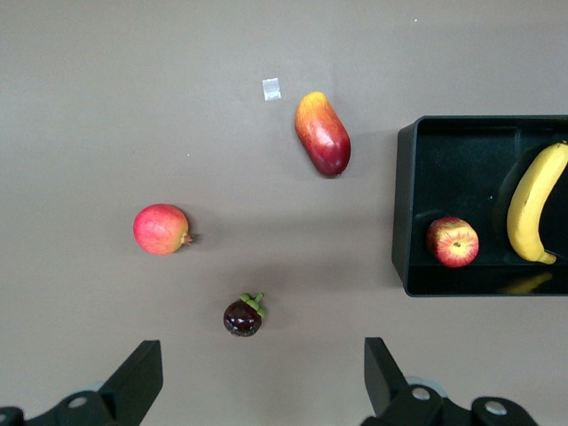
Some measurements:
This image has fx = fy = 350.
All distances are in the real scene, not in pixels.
Measured point to point, the point at (117, 253) and the point at (247, 241) are 217mm apart.
For the point at (428, 379) versus the point at (160, 82), the deeper object is the point at (428, 379).
In this image, the depth of the point at (117, 253) is roughly 567mm.
The distance between the lens and the point at (247, 241) is 559mm.
Relative to the point at (184, 77), the point at (38, 369) is further back by 109mm.
Relative to the camera, the point at (400, 163) sits at a depth of 502mm.
